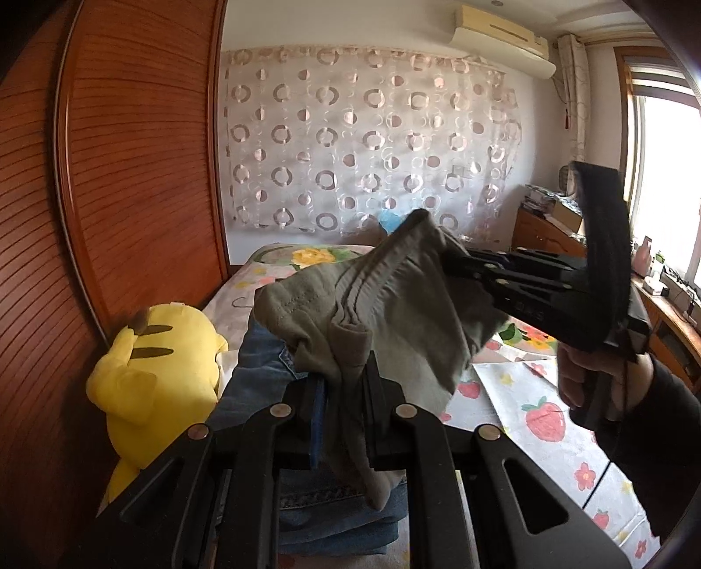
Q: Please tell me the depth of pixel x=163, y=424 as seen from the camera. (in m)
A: 0.302 metres
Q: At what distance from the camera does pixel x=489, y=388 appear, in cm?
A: 30.3 centimetres
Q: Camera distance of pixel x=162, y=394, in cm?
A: 33.3 centimetres
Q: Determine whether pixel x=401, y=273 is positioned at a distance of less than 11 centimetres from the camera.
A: no
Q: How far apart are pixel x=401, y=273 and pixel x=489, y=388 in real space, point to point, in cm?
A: 25.1 centimetres
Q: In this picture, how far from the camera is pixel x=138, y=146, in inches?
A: 18.1 inches
